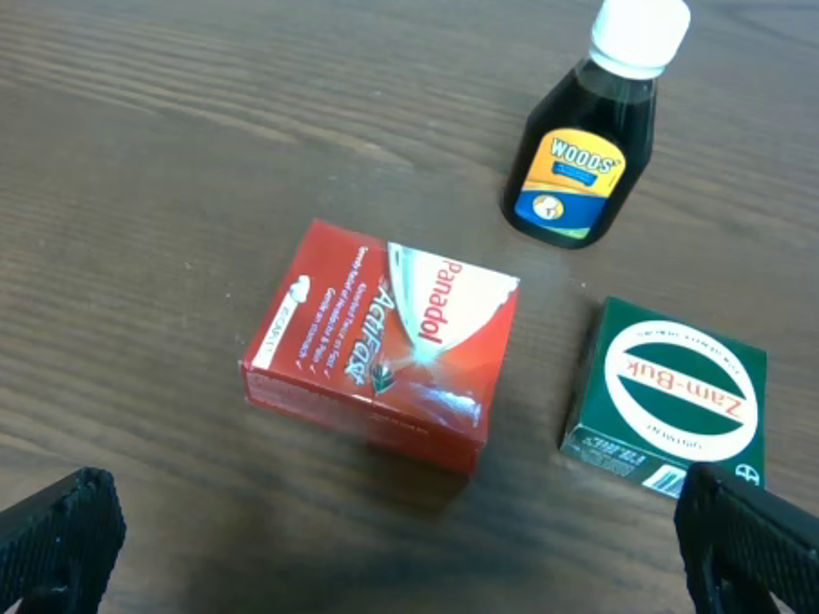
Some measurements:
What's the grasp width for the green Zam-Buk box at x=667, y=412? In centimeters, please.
6.5 cm

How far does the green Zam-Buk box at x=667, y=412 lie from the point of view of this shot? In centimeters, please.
20.7 cm

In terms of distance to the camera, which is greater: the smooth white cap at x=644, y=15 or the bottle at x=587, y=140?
the bottle

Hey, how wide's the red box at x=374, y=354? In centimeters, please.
8.3 cm

